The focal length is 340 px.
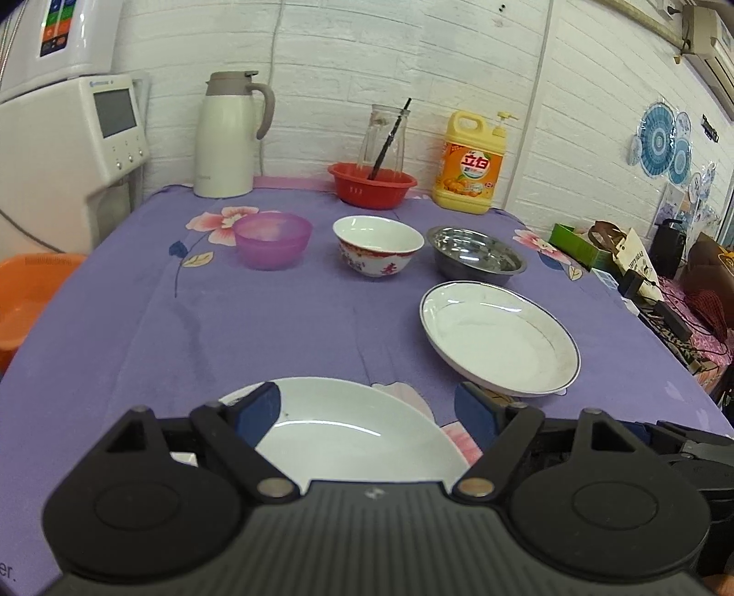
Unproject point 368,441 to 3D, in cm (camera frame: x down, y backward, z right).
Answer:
(9.1, -21.4, -0.7)

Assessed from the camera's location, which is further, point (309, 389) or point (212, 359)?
point (212, 359)

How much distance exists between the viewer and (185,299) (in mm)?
316

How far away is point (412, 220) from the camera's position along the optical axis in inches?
24.94

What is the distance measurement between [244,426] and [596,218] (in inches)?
50.14

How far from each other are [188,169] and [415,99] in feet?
1.821

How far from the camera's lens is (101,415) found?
0.593ft

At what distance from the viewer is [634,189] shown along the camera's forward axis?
97.7cm

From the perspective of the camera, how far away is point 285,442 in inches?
8.07

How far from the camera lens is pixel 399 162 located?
63.8 cm

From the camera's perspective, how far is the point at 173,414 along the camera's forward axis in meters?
0.205

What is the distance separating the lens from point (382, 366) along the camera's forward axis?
0.962 ft

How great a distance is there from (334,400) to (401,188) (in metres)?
0.516

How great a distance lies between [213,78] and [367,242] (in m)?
0.455

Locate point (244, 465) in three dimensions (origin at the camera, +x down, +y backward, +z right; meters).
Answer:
(0.035, -0.065, -0.030)

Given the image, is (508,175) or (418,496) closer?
(418,496)

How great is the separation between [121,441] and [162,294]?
299 mm

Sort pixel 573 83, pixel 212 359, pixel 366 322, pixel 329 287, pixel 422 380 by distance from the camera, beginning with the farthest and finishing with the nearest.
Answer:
1. pixel 573 83
2. pixel 329 287
3. pixel 366 322
4. pixel 422 380
5. pixel 212 359

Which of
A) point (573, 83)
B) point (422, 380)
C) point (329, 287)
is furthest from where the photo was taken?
point (573, 83)

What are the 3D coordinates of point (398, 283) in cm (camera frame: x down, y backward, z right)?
(-2.6, -42.0, 2.4)

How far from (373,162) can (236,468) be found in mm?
649

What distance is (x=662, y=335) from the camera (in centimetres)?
62.1

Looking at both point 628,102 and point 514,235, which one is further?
point 628,102
